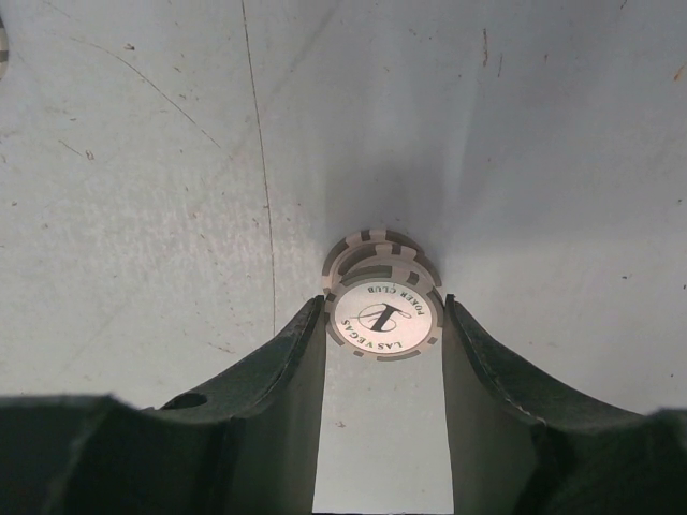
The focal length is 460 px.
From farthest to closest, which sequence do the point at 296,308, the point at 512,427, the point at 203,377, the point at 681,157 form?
the point at 203,377 → the point at 296,308 → the point at 681,157 → the point at 512,427

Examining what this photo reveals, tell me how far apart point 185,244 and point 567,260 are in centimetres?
13.7

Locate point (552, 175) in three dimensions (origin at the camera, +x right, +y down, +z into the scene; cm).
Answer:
(6.9, -2.7, 14.7)

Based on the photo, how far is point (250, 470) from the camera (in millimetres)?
58

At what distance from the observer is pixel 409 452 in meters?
0.221

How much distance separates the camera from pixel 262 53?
0.441 ft

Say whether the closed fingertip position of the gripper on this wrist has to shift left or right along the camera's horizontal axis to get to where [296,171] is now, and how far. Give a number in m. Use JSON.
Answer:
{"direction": "left", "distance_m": 0.028}

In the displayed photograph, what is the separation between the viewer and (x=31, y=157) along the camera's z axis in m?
0.155

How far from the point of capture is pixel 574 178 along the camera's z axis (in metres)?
0.147

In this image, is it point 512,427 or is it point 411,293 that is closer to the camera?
point 512,427

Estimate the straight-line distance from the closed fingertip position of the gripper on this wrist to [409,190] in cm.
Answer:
4.0

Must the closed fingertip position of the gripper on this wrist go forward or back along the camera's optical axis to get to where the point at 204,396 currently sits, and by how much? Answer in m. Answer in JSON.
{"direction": "back", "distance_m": 0.072}

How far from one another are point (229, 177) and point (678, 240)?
159 millimetres

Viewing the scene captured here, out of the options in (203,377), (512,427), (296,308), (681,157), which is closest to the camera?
(512,427)

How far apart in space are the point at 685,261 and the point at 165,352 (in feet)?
0.673

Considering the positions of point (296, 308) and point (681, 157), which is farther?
point (296, 308)

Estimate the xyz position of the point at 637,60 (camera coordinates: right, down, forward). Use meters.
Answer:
(0.086, -0.058, 0.127)

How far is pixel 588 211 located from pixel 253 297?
125 millimetres

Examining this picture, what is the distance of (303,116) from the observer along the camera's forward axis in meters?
0.143

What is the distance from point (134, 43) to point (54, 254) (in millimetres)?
83

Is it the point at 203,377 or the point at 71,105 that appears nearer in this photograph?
the point at 71,105

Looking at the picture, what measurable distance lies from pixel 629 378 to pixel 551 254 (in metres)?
0.079

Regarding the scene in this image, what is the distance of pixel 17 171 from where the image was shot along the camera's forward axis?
158 millimetres

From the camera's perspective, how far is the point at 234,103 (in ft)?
0.466

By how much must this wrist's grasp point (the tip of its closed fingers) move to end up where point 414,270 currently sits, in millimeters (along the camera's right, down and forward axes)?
(10, -12, 4)

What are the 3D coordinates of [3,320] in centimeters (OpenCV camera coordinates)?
(-13.0, 2.4, 19.0)

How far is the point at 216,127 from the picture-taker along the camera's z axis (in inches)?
5.75
